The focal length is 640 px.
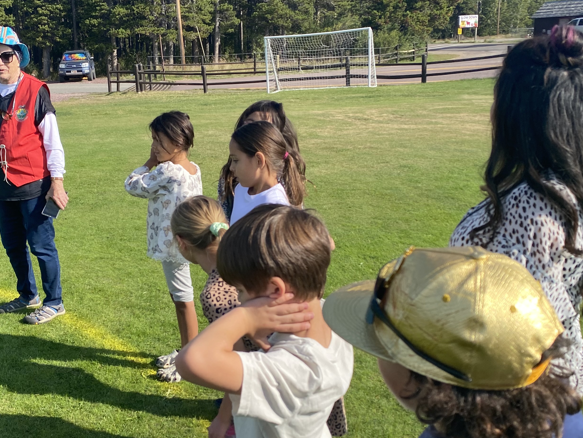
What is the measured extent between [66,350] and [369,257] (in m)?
3.10

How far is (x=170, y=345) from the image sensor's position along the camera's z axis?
15.7ft

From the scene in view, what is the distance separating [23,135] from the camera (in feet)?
16.3

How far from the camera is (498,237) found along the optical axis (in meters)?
2.02

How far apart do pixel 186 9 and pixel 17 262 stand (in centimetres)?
5135

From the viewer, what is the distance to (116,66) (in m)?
43.1

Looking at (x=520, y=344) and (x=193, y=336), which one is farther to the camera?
(x=193, y=336)

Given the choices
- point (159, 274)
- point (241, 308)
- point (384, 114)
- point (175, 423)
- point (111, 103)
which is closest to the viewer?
point (241, 308)

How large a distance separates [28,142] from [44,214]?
0.58 metres

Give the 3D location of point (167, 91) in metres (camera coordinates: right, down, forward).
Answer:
(-5.65, -5.76, 29.29)

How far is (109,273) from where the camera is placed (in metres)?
6.32

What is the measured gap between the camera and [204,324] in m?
5.08

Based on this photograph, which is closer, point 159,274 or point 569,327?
point 569,327

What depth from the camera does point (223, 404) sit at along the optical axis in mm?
2323

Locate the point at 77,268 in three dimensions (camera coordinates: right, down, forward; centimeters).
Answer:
(-220, 51, 646)

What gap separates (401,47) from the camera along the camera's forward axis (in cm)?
4704

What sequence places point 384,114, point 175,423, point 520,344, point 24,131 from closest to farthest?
point 520,344
point 175,423
point 24,131
point 384,114

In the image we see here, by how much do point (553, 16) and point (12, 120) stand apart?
197 ft

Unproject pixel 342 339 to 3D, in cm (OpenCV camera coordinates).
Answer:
(14, 33, 175)

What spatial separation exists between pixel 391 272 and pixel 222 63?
124ft

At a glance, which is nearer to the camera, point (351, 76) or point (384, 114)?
point (384, 114)

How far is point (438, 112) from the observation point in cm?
1811

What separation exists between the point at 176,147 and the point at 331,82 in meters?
27.2
